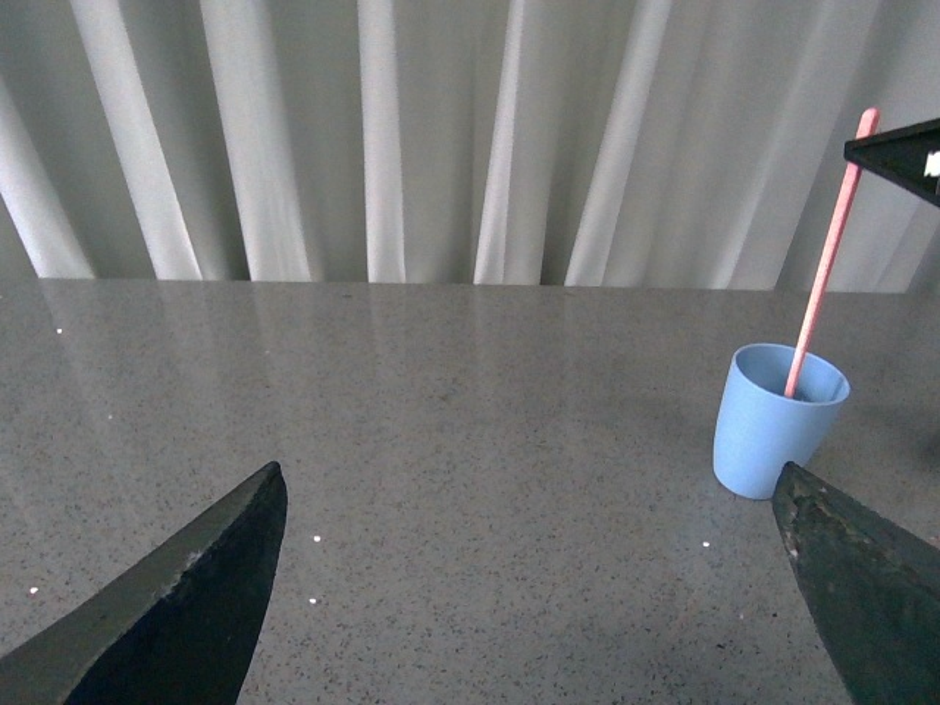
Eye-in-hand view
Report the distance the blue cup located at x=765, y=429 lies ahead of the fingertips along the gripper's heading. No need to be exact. 0.25 meters.
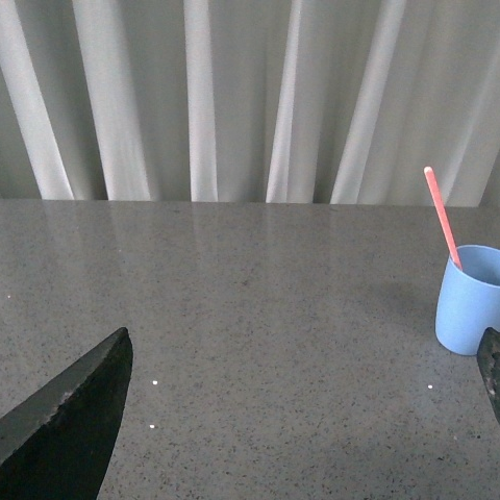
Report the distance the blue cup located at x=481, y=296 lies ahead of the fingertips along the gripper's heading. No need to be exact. 0.24 meters.
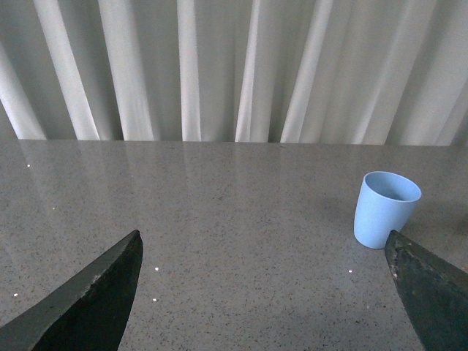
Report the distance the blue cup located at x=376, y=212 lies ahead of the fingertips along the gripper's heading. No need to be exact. 0.25 meters.
